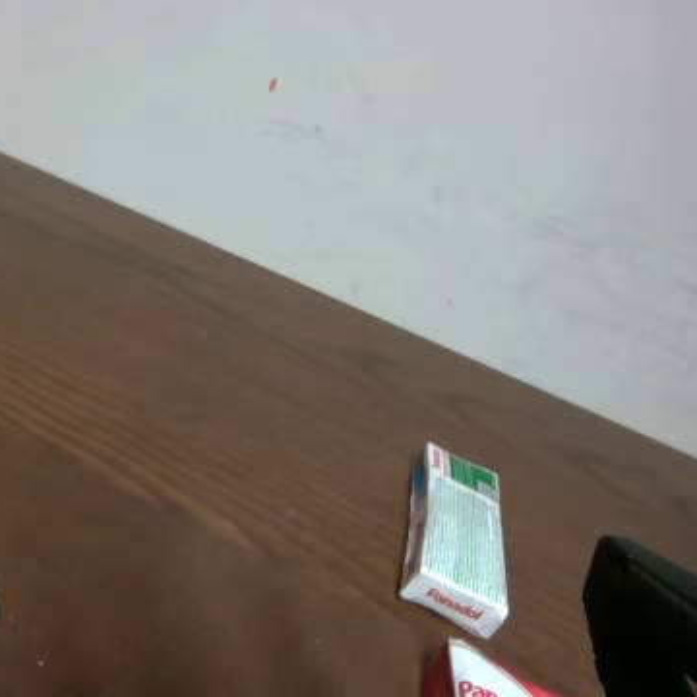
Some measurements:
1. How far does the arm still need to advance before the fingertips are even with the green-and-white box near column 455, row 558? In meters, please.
0.173
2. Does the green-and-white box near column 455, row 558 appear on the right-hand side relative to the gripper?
yep
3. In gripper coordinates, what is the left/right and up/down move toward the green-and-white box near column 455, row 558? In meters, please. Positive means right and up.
0.095, -0.167
